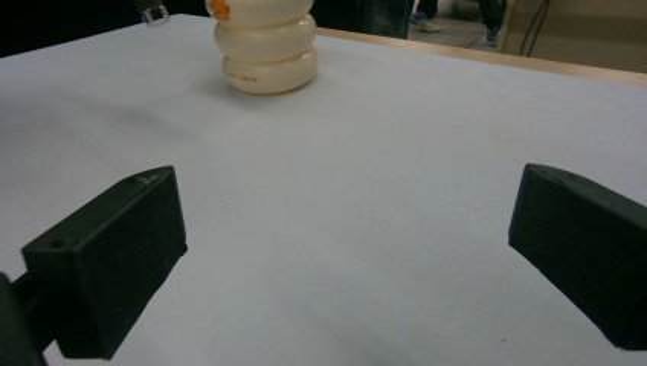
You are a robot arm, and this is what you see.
Kindly provide the distance between the cup near (x=267, y=46) and point (x=217, y=293). Round it.

Roughly 0.23m.

Work out how far point (x=528, y=202) is from point (x=548, y=67). Round it.

Roughly 0.41m.

Work out how far point (x=171, y=41) is from point (x=583, y=247). Round it.

Roughly 0.58m.

Of point (x=315, y=324) and the cup near (x=267, y=46), which lies nearer to the camera?

Point (x=315, y=324).

Depth check: which is nearer the camera, point (x=217, y=293) or point (x=171, y=41)?

Point (x=217, y=293).

Compute the depth of point (x=528, y=202) in camera coordinates. Round it.

Roughly 0.08m.

Could you check if point (x=548, y=67) is closer to the camera than 0.3m?

Nope.

